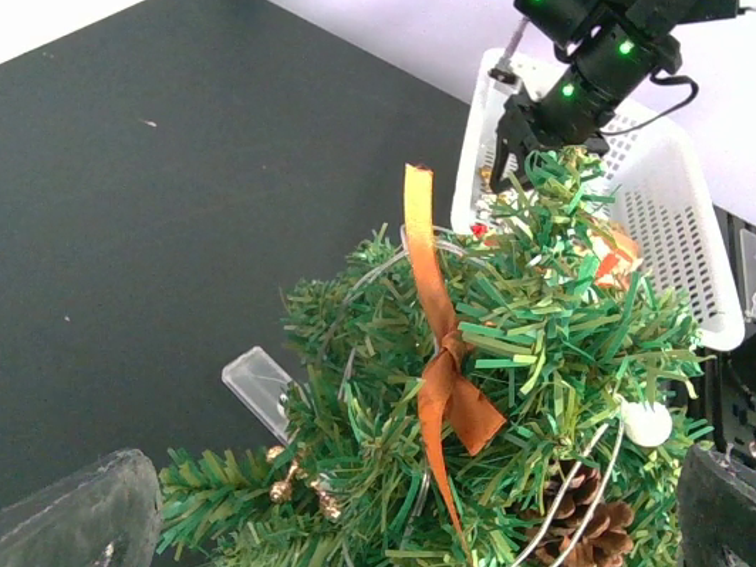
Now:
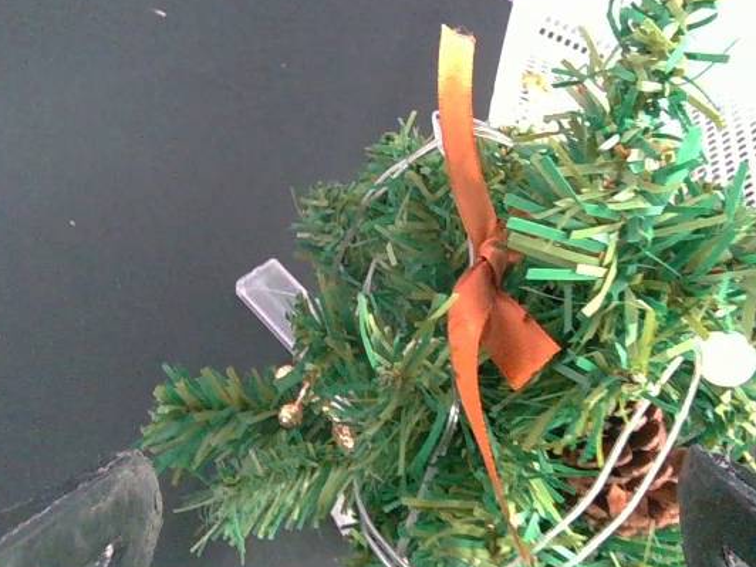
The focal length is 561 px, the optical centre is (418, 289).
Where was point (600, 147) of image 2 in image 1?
[528, 263]
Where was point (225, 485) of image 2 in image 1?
[225, 556]
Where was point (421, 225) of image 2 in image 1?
[394, 321]
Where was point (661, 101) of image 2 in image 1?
[569, 231]
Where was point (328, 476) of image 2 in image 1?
[316, 547]
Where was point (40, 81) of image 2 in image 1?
[41, 189]
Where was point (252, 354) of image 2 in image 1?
[237, 438]
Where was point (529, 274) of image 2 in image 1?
[477, 364]
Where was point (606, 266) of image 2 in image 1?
[536, 354]
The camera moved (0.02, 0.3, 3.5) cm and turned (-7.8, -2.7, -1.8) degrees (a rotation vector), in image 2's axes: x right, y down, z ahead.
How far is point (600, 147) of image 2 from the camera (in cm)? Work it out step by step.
Match in image 1: (528, 263)
Lens distortion: small
Corrected for the turn = (528, 263) rotated by (7.8, 2.7, 1.8) degrees = (560, 189)
Disparity in y = 189 - 147 = 42 px
Pixels from centre = 189 - 289 = -100 px
Depth = (focal length · move down - pixels from centre · move ahead) / disparity = (561 · 0.3 - (-100) · 3.5) / 42 = (168.3 - (-350)) / 42 = 518.3 / 42 = 12.3 cm
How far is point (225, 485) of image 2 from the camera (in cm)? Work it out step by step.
Match in image 1: (225, 556)
Lens distortion: small
Corrected for the turn = (225, 556) rotated by (7.8, 2.7, 1.8) degrees = (257, 459)
Disparity in x = 257 - 225 = 32 px
Pixels from centre = 257 - 418 = -161 px
Depth = (focal length · move right - pixels from centre · move ahead) / disparity = (561 · 0.02 - (-161) · 3.5) / 32 = (11.22 - (-563.5)) / 32 = 574.72 / 32 = 18.0 cm
